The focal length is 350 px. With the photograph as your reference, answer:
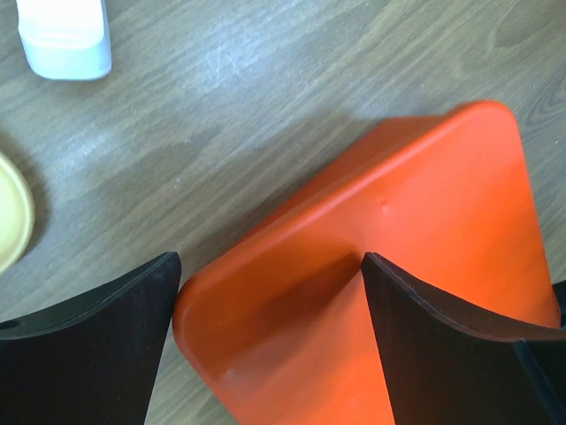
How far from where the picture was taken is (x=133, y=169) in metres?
0.17

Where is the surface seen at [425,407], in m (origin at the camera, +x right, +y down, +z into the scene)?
(0.035, 0.048, 0.086)

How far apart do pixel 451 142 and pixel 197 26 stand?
134 mm

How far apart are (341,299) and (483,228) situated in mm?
84

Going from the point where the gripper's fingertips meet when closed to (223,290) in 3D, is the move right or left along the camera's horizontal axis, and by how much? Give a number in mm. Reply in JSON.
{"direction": "left", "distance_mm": 18}

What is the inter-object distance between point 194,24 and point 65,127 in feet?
0.26

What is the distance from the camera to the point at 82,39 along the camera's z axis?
13.3 cm

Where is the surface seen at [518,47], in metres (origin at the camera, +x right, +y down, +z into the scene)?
(0.168, -0.122, 0.247)

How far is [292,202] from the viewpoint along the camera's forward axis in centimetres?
20.1

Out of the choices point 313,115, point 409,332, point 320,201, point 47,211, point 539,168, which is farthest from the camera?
point 539,168

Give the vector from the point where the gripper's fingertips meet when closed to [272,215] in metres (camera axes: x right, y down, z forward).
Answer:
(-0.001, -0.019, 0.055)

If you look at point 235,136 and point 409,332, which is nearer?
point 409,332

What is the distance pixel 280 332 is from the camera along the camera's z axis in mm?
146

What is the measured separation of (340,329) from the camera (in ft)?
0.51

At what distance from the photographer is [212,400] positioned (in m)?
0.22

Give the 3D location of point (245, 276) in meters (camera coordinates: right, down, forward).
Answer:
(-0.016, 0.024, 0.136)

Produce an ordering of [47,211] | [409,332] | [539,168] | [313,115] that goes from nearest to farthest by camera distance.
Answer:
[409,332]
[47,211]
[313,115]
[539,168]

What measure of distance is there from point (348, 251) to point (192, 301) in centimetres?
6.7

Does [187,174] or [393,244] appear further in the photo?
[187,174]

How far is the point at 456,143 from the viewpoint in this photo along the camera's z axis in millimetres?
157

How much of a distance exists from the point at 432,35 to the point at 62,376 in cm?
25.3

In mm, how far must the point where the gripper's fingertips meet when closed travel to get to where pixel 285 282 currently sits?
13

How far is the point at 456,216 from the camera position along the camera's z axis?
16.6 centimetres

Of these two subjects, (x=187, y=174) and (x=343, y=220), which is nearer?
(x=343, y=220)

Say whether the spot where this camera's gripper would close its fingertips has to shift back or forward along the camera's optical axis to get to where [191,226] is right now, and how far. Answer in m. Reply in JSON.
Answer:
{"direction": "forward", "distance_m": 0.041}

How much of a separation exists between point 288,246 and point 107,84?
0.377 feet

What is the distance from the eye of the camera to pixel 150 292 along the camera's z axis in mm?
117
